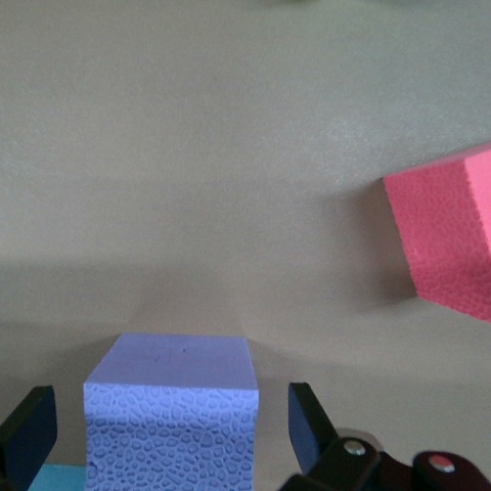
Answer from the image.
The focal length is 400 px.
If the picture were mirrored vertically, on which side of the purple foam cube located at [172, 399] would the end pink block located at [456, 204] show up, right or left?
right
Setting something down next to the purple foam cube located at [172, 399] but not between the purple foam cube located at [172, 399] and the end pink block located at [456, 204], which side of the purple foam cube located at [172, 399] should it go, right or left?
left
